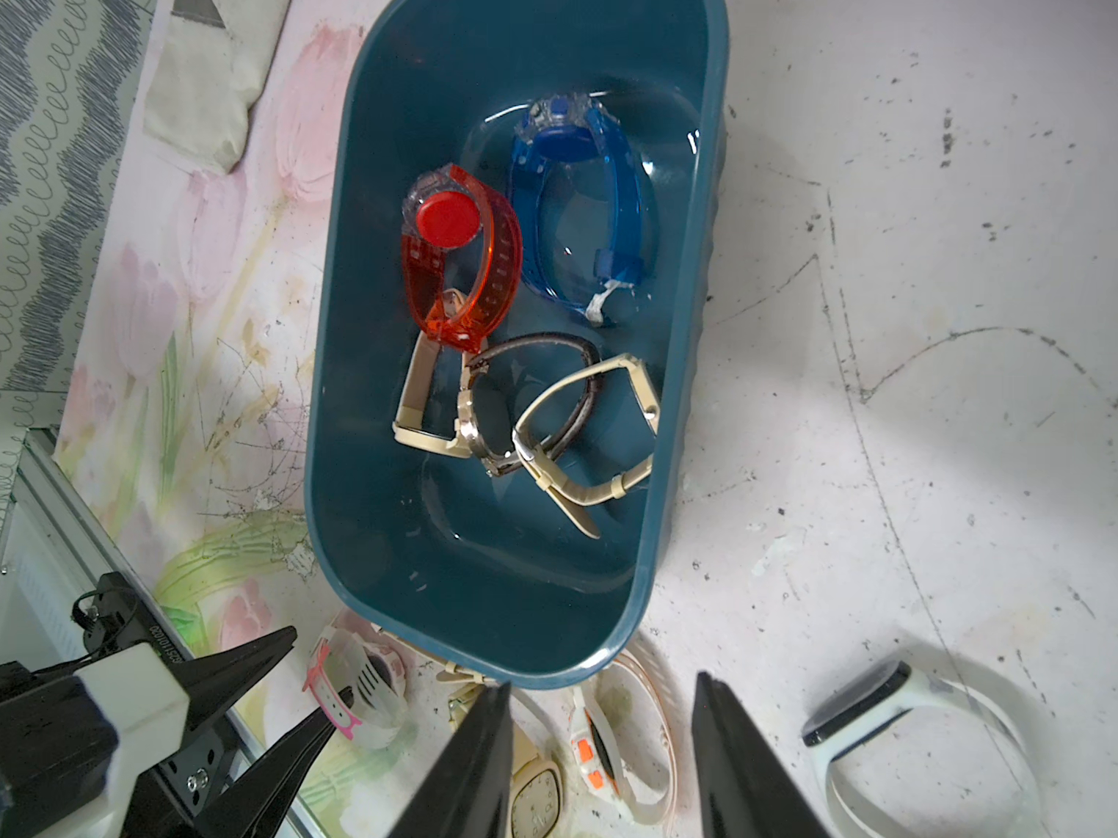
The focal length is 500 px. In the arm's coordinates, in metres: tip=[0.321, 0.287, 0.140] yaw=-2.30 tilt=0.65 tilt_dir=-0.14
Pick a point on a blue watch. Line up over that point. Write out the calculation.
Blue watch: pixel (567, 133)
Spot straight below the gripper: (716, 579)
Error right in the image ~ -0.052 m
Error up in the image ~ 0.172 m
Image right, in the arm's axes = (cos(yaw), sin(yaw)) = (cos(-2.30), sin(-2.30)) = (-0.666, -0.746)
Image up, in the arm's axes = (-sin(yaw), cos(yaw)) = (0.746, -0.666)
Move = error right * image right + error up * image up = -0.052 * (-0.666, -0.746) + 0.172 * (0.746, -0.666) = (0.163, -0.076) m
Target = tip + move = (0.321, 0.287) + (0.163, -0.076) = (0.484, 0.211) m
Length of the move = sqrt(0.163**2 + (-0.076)**2) = 0.180 m
Already lined up (within 0.02 m)? 0.180 >= 0.02, so no
